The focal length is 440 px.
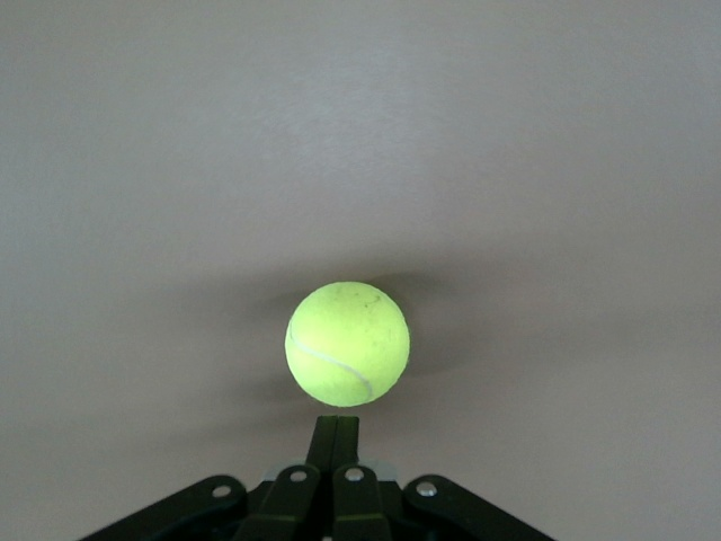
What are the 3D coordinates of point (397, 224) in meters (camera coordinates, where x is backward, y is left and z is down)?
(-0.230, -0.017, -0.027)

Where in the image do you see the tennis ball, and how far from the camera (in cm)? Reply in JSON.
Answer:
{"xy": [346, 344], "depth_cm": 17.7}

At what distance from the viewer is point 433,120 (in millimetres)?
220

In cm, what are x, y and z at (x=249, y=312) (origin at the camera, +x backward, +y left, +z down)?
(-23.8, 6.3, 2.0)

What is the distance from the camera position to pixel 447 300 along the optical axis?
0.24 meters

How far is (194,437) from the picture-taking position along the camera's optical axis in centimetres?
25.6

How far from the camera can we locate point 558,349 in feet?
0.82

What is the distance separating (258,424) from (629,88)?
0.27 m

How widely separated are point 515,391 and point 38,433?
28.1 centimetres

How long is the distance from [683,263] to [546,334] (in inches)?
3.30

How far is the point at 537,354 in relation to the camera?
0.25 m

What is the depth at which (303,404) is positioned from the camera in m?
0.25

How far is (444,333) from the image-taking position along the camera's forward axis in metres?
0.24

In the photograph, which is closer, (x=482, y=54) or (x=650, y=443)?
(x=482, y=54)

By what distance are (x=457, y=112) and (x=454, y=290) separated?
0.304ft

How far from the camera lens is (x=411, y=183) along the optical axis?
0.742ft
